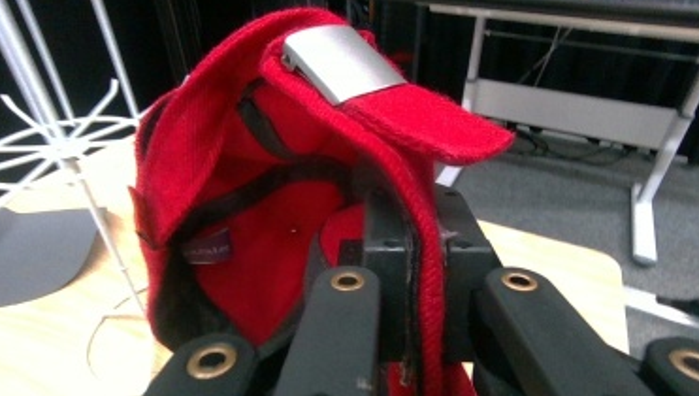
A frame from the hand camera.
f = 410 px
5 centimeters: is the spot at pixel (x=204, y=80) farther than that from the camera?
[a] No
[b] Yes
b
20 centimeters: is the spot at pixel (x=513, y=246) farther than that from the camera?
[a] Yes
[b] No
a
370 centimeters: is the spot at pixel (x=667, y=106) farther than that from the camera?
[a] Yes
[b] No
b
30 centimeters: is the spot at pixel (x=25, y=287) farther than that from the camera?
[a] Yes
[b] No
a
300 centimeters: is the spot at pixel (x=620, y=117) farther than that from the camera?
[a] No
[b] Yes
a
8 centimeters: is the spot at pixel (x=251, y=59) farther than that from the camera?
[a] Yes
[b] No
a
